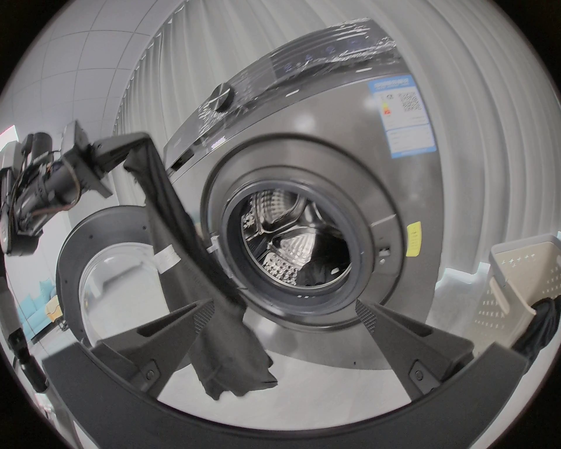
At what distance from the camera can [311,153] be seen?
0.212 metres

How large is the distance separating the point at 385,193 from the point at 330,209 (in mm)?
85

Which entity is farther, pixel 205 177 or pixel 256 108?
pixel 205 177

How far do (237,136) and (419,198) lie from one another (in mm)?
305

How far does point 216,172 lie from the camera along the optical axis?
30.4 centimetres

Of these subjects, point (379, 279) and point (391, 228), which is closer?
point (391, 228)

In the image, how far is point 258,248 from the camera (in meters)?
0.589

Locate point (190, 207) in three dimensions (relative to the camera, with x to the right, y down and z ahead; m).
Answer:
(-0.251, -0.046, 0.382)

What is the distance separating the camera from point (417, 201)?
0.536 feet

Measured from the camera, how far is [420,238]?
0.572ft

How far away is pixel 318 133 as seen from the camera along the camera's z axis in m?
0.192

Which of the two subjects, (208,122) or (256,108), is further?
(208,122)

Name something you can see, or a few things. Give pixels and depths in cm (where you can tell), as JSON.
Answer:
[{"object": "drum", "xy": [298, 245], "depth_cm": 63.6}, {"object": "garment", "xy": [187, 252]}]

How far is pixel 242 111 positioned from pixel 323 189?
190mm

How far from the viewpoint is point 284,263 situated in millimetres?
639

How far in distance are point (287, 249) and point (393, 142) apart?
0.565 meters

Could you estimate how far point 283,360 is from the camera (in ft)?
1.499

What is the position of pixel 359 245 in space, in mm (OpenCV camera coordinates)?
(126, 35, 227)
